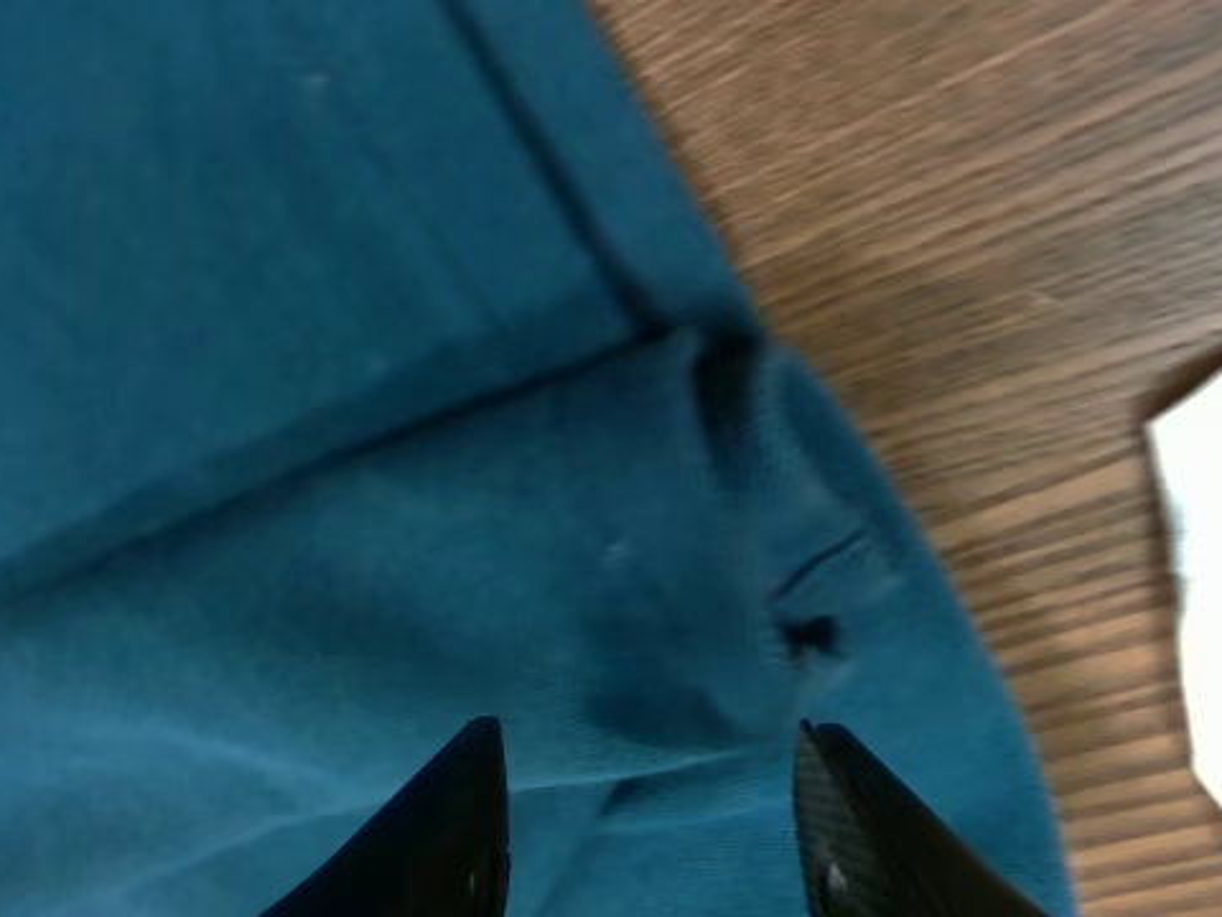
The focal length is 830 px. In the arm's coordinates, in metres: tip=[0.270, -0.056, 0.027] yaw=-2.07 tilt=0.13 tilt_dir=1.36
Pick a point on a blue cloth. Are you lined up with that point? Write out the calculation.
Blue cloth: at (362, 459)
Where the gripper would land: (697, 587)
Error right in the image ≈ -0.053 m
Error up in the image ≈ 0.016 m
Image right, in the arm's axes = (cos(yaw), sin(yaw)) = (cos(-2.07), sin(-2.07)) = (-0.479, -0.878)
Image up, in the arm's axes = (-sin(yaw), cos(yaw)) = (0.878, -0.479)
Move = error right * image right + error up * image up = -0.053 * (-0.479, -0.878) + 0.016 * (0.878, -0.479) = (0.039, 0.039) m
New position = tip + move = (0.270, -0.056) + (0.039, 0.039) = (0.309, -0.017) m
Length of the move = sqrt(0.039^2 + 0.039^2) = 0.055 m
Lined up (within 0.02 m)? 0.055 >= 0.02, so no
